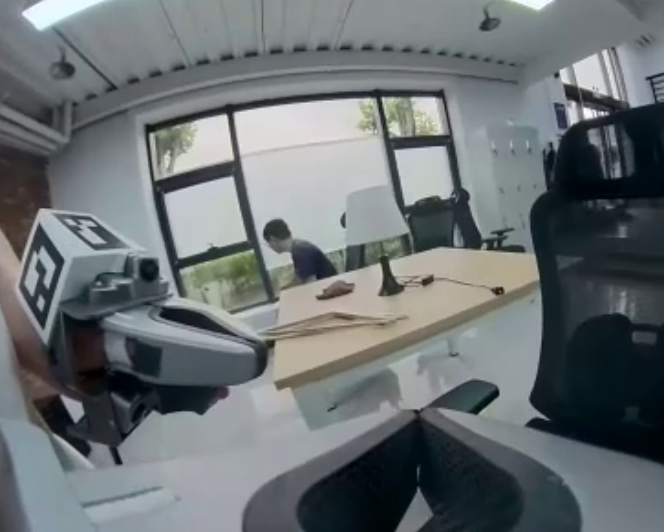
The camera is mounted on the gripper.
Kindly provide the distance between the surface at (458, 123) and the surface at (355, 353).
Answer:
3.46 metres.
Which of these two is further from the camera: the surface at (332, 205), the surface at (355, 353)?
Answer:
The surface at (332, 205).
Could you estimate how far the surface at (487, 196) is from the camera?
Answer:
2.76 metres.
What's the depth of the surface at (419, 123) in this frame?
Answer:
3.16 metres.
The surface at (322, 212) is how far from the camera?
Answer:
3.11 metres.
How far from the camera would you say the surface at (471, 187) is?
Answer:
3.04 metres.
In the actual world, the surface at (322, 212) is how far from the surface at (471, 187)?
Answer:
1.83 metres.
